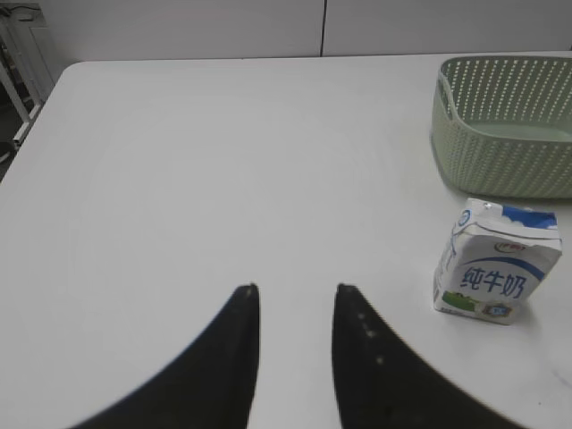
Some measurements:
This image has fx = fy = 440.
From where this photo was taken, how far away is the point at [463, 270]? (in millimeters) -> roughly 323 mm
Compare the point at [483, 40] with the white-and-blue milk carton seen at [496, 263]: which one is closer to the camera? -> the white-and-blue milk carton seen at [496, 263]
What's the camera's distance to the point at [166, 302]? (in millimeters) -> roughly 367 mm
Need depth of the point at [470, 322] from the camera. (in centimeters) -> roughly 36.4 cm
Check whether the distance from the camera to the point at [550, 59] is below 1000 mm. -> yep
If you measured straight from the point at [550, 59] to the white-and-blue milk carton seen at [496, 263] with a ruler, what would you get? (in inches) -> roughly 12.7 in
